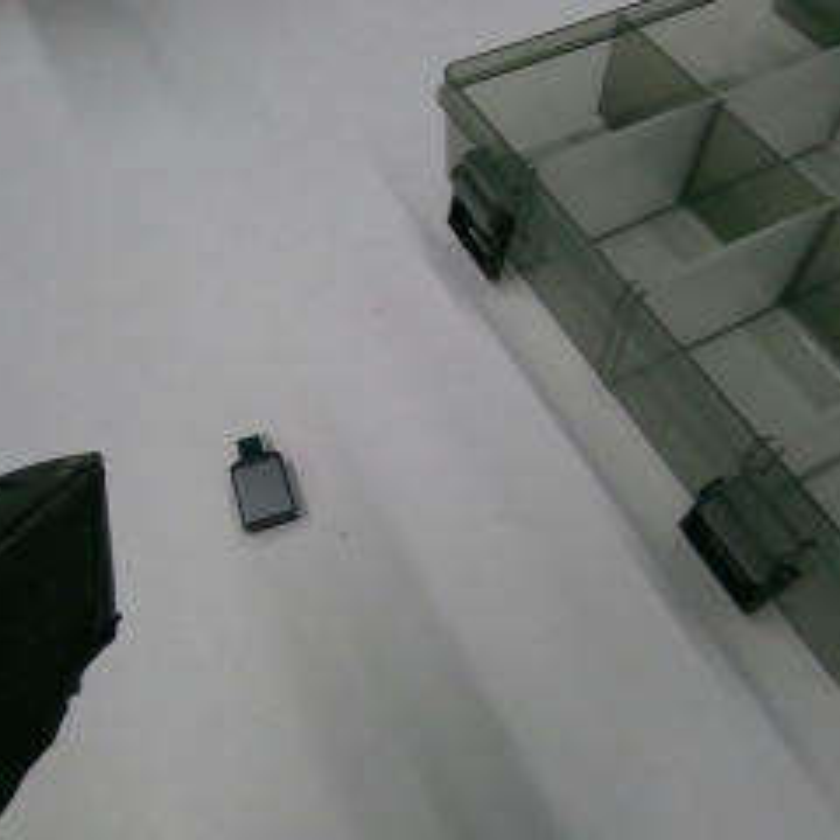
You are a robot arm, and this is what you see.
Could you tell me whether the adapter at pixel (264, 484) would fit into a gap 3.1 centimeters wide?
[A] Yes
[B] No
[A] Yes

